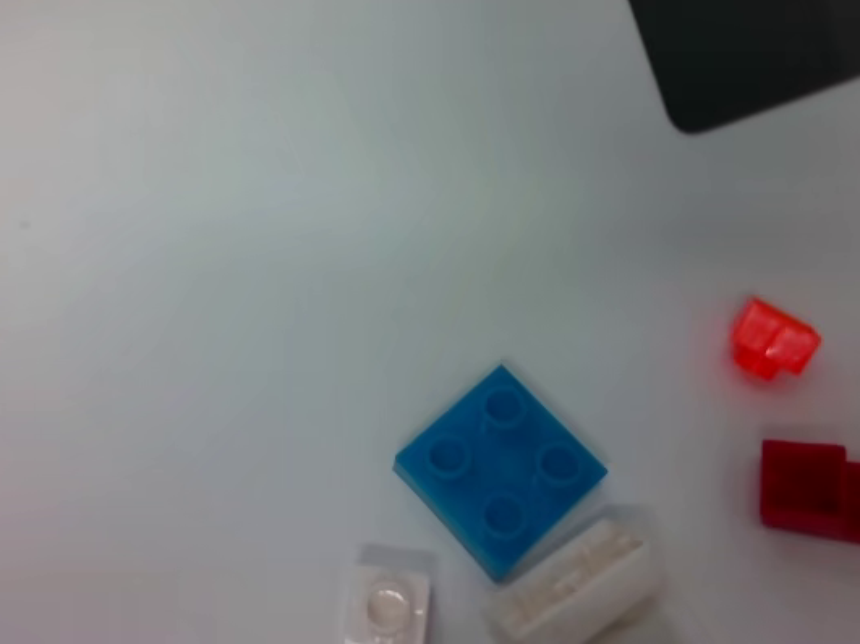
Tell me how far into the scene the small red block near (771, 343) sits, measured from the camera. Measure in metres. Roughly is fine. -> About 0.21 metres.
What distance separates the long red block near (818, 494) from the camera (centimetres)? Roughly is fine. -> About 20 centimetres.
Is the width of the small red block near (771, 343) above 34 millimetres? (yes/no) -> No.
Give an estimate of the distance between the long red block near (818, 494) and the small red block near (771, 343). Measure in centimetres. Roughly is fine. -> About 3 centimetres.
